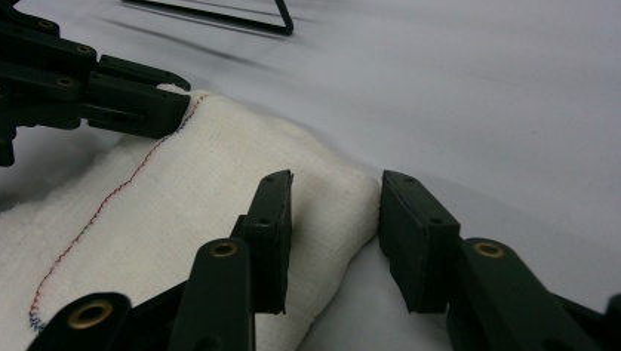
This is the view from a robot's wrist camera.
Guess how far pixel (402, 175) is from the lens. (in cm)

Roughly 9.0 centimeters.

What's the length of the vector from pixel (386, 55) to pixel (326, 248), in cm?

Approximately 10.6 centimeters.

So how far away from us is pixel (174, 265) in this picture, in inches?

Maybe 3.8 inches.

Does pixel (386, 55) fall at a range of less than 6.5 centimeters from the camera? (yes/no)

No.

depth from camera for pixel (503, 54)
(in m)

0.134 meters from the camera.

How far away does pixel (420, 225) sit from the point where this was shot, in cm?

It's roughly 6.9 centimeters from the lens.

